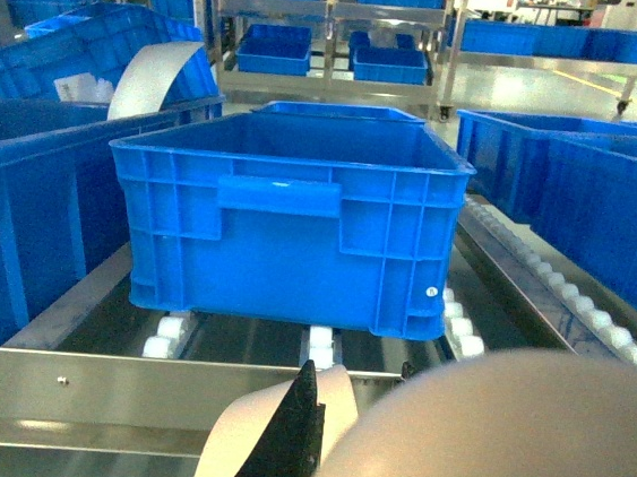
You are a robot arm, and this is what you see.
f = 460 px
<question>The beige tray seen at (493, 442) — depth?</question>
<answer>5.5 cm</answer>
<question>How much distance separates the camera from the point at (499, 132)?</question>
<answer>92.9 cm</answer>
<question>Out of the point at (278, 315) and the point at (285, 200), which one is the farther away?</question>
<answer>the point at (278, 315)</answer>
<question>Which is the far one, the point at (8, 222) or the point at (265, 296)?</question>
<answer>the point at (265, 296)</answer>
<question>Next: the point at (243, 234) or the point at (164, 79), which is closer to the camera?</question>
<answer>the point at (243, 234)</answer>
